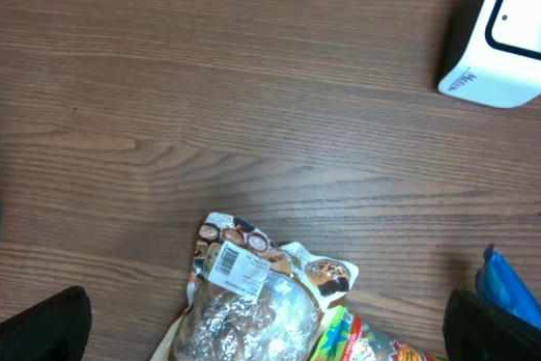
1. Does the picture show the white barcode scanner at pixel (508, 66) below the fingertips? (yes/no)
No.
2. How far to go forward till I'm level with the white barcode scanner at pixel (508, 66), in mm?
In the pointing direction, the distance still to close between the jaws and the white barcode scanner at pixel (508, 66) is 248 mm.
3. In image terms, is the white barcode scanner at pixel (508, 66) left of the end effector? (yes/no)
no
